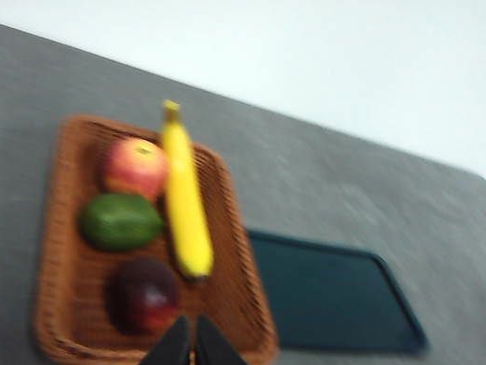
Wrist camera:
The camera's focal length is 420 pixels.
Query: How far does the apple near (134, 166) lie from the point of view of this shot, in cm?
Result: About 42.3 cm from the camera.
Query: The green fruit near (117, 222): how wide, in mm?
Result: Close to 54 mm.
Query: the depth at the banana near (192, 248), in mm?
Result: Somewhere near 416 mm.
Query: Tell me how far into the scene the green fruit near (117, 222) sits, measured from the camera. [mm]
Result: About 386 mm.
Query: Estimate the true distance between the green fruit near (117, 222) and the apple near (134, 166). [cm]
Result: They're about 6.8 cm apart.
